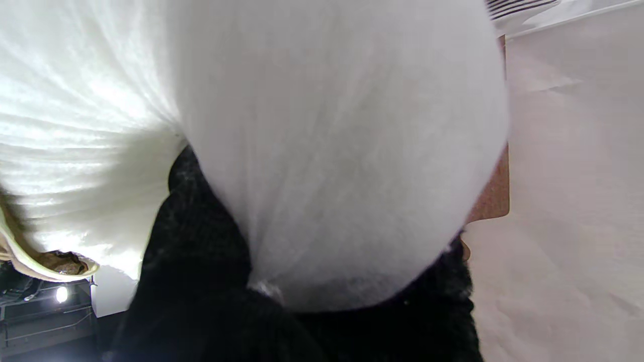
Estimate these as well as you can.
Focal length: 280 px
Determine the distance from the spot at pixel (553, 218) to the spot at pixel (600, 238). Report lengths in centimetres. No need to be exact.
About 5 centimetres.
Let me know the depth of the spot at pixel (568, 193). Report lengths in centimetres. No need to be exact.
About 33 centimetres.
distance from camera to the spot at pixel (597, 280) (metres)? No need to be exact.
About 0.31 metres.
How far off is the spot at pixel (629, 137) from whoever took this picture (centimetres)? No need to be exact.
About 30 centimetres.
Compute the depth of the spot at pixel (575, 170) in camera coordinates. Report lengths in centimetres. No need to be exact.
About 33 centimetres.
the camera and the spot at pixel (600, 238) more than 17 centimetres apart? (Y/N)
Y.
